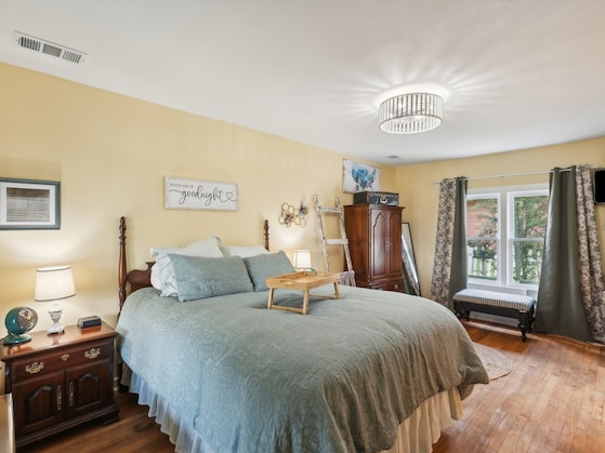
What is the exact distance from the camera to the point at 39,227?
2057 mm

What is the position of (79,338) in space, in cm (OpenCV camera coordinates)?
(-142, 72, 188)

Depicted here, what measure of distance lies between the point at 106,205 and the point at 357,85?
218 cm

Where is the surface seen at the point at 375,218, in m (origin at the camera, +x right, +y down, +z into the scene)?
(0.99, -0.10, 4.32)

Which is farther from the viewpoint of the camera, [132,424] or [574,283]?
[574,283]

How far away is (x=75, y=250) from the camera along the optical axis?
221 cm

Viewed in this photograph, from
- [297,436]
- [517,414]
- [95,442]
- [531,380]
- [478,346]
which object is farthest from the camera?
[478,346]

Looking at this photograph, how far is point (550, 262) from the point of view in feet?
13.1

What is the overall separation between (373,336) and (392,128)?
1901 mm

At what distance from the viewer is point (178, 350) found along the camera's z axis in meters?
1.62

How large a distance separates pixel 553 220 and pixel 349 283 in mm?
2611

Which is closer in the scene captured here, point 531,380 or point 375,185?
point 531,380

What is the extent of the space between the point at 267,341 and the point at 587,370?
11.0 ft

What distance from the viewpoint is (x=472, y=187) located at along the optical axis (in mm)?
4718

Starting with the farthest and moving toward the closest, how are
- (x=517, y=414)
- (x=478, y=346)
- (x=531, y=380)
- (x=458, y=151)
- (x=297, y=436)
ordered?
1. (x=458, y=151)
2. (x=478, y=346)
3. (x=531, y=380)
4. (x=517, y=414)
5. (x=297, y=436)

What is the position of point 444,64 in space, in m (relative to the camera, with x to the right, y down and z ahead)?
(0.92, -1.06, 2.06)

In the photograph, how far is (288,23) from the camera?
163 cm

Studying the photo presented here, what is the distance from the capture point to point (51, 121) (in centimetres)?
212

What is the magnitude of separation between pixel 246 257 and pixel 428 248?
3531 millimetres

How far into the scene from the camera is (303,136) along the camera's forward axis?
12.1 ft

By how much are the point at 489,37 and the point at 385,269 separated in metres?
3.16

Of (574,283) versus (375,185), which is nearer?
(574,283)

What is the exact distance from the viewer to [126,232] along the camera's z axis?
8.12 feet
